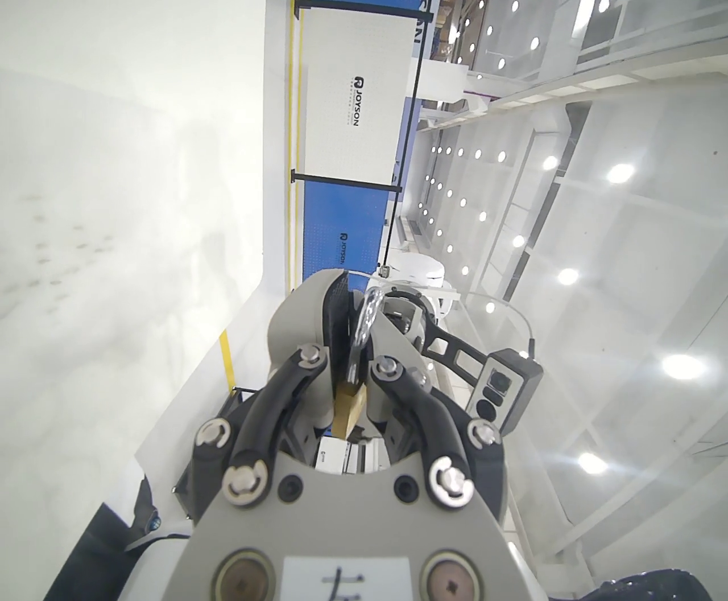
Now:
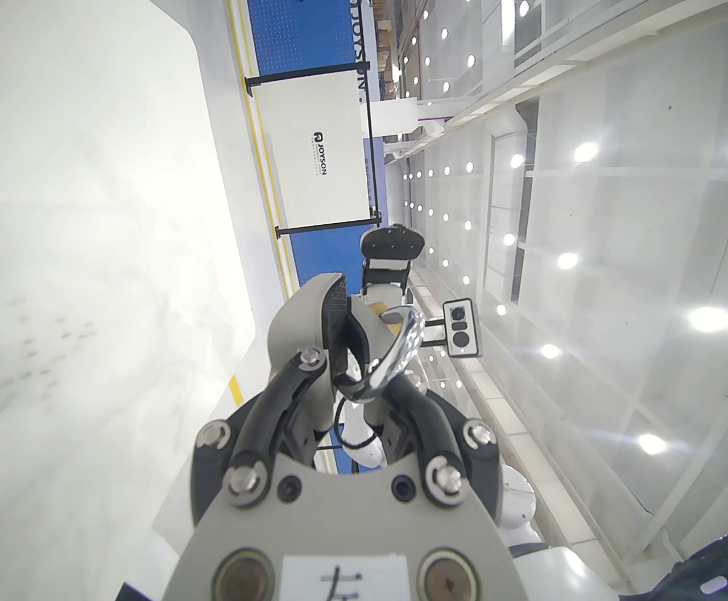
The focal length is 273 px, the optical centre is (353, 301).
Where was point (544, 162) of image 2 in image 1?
[576, 171]
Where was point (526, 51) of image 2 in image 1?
[594, 50]
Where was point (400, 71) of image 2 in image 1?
[458, 34]
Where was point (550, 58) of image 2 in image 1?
[615, 66]
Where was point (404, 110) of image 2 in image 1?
[451, 76]
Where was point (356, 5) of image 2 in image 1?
out of view
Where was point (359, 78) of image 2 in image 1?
[417, 30]
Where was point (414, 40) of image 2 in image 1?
[481, 3]
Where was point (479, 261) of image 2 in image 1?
[483, 255]
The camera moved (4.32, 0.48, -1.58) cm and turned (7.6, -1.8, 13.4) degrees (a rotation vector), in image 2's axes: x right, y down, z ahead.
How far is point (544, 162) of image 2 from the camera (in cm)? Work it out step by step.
Same point in image 1: (576, 171)
Lens distortion: too large to triangulate
Depth by eye ~ 469.1 cm
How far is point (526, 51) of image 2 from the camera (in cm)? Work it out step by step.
Same point in image 1: (594, 50)
Lens distortion: too large to triangulate
Depth by eye ~ 405.5 cm
